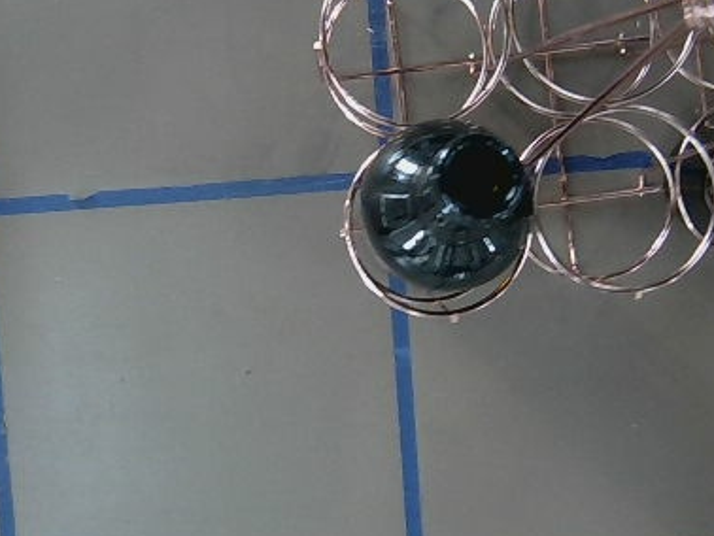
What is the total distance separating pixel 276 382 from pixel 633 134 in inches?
10.05

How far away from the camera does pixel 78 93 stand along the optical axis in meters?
0.507

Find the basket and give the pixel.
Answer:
(399, 17)

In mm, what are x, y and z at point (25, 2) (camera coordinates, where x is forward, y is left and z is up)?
(503, 193, 155)

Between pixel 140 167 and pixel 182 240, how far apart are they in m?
0.050

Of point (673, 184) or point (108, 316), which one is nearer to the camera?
point (673, 184)

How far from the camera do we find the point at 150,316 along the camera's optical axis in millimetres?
518

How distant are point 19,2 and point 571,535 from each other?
45.3 cm

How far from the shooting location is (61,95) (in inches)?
19.97

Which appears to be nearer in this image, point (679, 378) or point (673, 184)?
point (673, 184)

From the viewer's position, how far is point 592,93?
1.672ft

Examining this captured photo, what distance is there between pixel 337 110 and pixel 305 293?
0.109m

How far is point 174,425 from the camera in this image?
52.3 centimetres

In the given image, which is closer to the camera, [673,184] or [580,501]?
[673,184]

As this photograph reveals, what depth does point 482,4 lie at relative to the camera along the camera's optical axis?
1.654 ft

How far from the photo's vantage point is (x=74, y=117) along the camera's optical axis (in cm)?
50.8

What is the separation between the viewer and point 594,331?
1.699 ft

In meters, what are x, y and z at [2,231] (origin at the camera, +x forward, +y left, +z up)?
(0.514, 0.209, 0.022)
